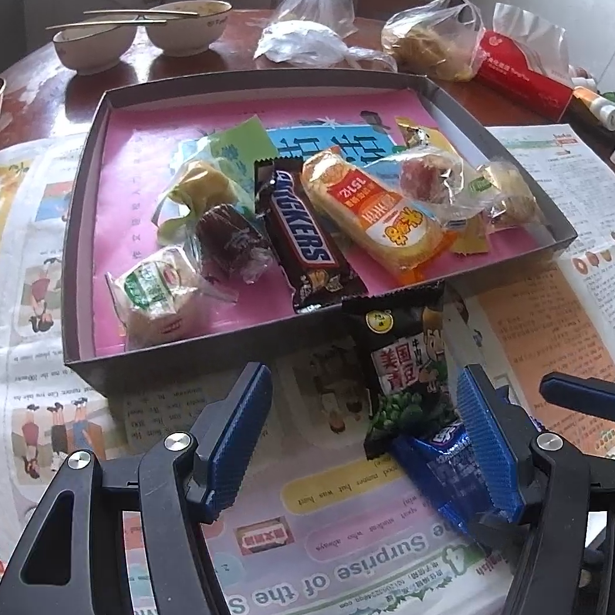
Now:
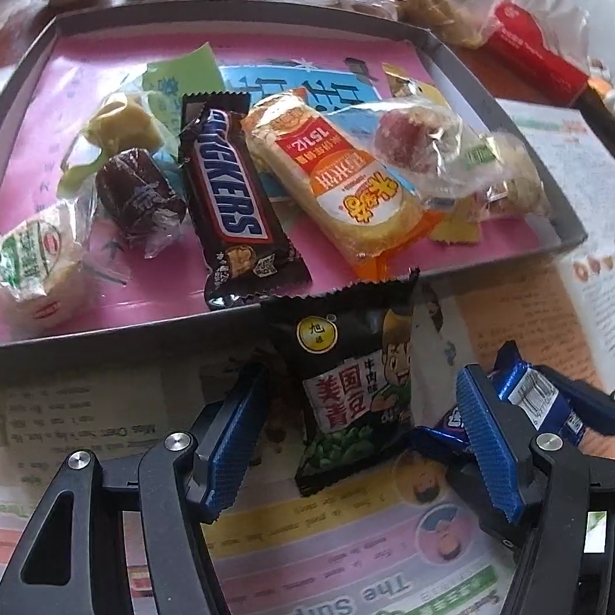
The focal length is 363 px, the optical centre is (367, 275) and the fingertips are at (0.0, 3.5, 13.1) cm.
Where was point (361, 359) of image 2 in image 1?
[410, 339]
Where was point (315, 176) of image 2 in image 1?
[361, 214]
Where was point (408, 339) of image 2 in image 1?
[441, 327]
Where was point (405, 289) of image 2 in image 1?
[436, 294]
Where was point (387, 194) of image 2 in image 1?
[415, 222]
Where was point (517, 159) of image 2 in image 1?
[511, 182]
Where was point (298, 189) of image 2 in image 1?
[349, 225]
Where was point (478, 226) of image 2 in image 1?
[487, 239]
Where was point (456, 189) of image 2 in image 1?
[465, 212]
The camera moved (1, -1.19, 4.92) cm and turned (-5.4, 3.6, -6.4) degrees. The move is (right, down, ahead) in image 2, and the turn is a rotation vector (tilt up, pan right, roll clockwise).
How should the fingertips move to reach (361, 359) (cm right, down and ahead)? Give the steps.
In image 1: (410, 339)
Lens distortion: small
Corrected for the turn = (410, 339) rotated by (5.4, -3.6, 6.4) degrees = (381, 307)
Shift in y = 307 − 359 = -52 px
Pixels from centre = 307 − 275 = 32 px
Depth = (focal length × move down − pixels from centre × move ahead) ÷ shift = (363 × (-1.19) − 32 × 4.92) ÷ (-52) = (-431.97 − 157.44) ÷ (-52) = -589.41 ÷ (-52) = 11.3 cm
Right of the camera = (x − centre x) × depth ÷ focal length = (361 − 367) × 11.3 ÷ 363 = -0.2 cm
Down from the camera = (y − centre y) × depth ÷ focal length = (359 − 275) × 11.3 ÷ 363 = 2.6 cm
From the fingertips = (right, down, depth) − fingertips = (-0.2, 2.6, 11.3) − (0.0, 3.5, 13.1) = (-0.2, -0.9, -1.8) cm
Is that point where the fingertips would close? maybe
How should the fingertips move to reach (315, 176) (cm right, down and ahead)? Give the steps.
In image 1: (361, 214)
Lens distortion: small
Corrected for the turn = (361, 214) rotated by (5.4, -3.6, 6.4) degrees = (347, 176)
Shift in x = 347 − 315 = 32 px
Pixels from centre = 347 − 367 = -20 px
Depth = (focal length × move right − pixels from centre × move ahead) ÷ shift = (363 × 1 − (-20) × 4.92) ÷ 32 = (363 − (-98.4)) ÷ 32 = 461.4 ÷ 32 = 14.4 cm
Right of the camera ≈ -2.2 cm
Down from the camera ≈ -4.1 cm
From the fingertips = (right, down, depth) − fingertips = (-2.2, -4.1, 14.4) − (0.0, 3.5, 13.1) = (-2.2, -7.6, 1.3) cm
Is that point where the fingertips would close? no
